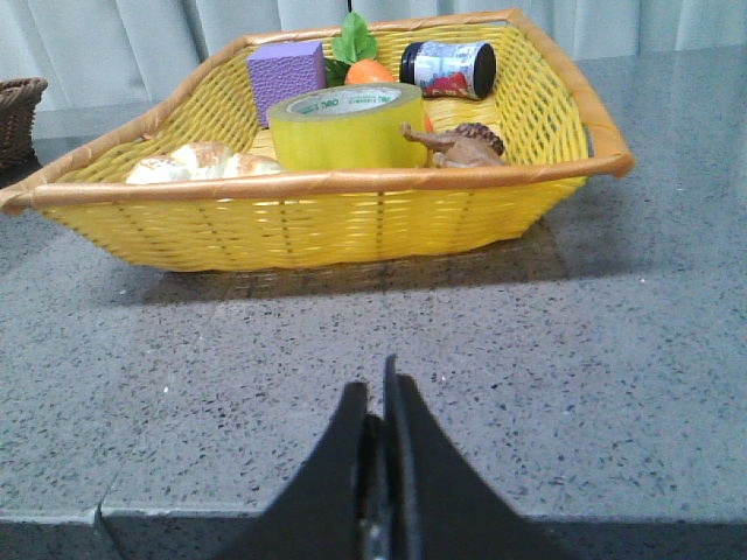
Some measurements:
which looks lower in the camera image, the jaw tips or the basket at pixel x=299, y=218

the jaw tips

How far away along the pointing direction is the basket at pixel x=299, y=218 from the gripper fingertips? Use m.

around 0.168 meters

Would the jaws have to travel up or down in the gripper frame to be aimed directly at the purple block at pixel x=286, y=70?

up

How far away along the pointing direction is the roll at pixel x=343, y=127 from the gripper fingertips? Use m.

around 0.275 meters

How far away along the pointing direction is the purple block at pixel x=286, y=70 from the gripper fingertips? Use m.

around 0.429 meters

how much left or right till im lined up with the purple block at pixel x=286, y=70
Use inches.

left by 3.1 inches

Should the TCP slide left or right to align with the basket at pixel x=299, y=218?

left

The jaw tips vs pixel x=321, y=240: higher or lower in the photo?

lower

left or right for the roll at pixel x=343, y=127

left

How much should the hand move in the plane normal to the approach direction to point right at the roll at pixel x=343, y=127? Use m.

left by 0.022 meters, up by 0.025 meters

